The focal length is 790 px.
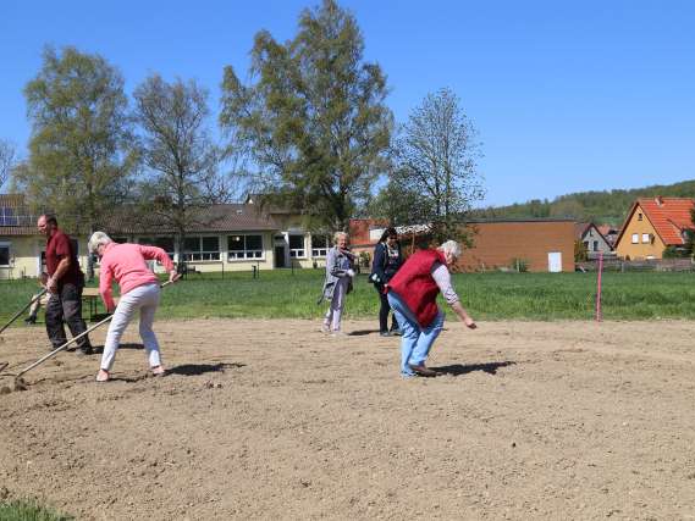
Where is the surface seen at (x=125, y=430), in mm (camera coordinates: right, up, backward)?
(-1879, -1435, -6700)

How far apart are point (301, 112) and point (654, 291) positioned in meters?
31.7

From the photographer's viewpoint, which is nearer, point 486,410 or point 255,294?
point 486,410

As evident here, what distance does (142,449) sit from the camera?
20.1ft

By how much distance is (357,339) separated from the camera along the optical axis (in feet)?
42.2

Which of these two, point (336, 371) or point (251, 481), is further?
point (336, 371)

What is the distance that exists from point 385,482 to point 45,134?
50.3m

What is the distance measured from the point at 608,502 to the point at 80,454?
388 cm

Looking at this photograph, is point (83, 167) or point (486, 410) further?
point (83, 167)

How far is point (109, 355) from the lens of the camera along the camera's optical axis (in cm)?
872

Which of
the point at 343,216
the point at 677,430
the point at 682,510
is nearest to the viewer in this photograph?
the point at 682,510

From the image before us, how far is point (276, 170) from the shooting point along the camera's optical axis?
5114 centimetres

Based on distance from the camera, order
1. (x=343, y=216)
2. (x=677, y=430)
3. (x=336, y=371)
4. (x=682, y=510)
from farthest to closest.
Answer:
(x=343, y=216) > (x=336, y=371) > (x=677, y=430) > (x=682, y=510)

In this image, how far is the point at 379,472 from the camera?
217 inches

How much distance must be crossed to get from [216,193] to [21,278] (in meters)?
17.1

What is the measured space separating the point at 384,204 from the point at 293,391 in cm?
4341

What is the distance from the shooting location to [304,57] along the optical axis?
5001 cm

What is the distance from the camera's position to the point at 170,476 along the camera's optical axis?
559 centimetres

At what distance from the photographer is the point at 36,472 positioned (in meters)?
5.79

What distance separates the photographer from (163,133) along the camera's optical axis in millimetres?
55874

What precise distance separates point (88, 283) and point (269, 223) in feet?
91.2

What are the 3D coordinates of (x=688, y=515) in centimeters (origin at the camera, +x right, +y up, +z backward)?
(208, -156, -484)

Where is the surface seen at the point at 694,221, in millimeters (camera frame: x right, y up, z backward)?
(29291, 3301, -66807)
